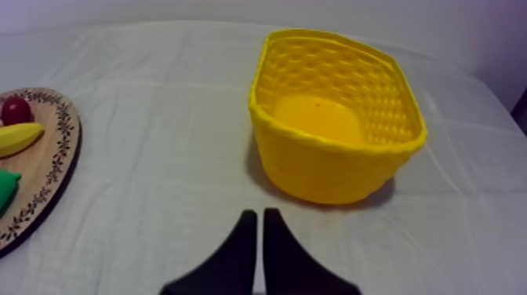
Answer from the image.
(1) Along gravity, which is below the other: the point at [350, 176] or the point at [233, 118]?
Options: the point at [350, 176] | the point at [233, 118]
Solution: the point at [233, 118]
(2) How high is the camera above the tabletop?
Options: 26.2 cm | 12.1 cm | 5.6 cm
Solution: 26.2 cm
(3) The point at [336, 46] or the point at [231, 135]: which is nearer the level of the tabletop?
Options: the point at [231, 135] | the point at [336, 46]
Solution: the point at [231, 135]
